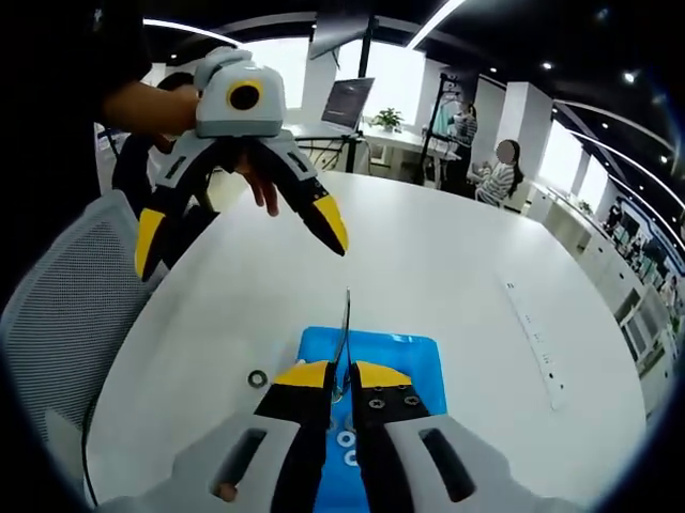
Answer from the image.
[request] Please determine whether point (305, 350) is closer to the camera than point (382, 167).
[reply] Yes.
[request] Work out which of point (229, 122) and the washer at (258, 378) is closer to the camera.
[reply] point (229, 122)
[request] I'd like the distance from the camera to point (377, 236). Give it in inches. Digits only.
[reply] 16.6
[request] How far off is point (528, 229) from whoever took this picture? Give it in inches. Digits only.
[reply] 24.9
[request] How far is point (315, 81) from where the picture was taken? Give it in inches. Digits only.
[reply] 119.8
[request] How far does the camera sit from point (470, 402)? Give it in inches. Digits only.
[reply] 7.3
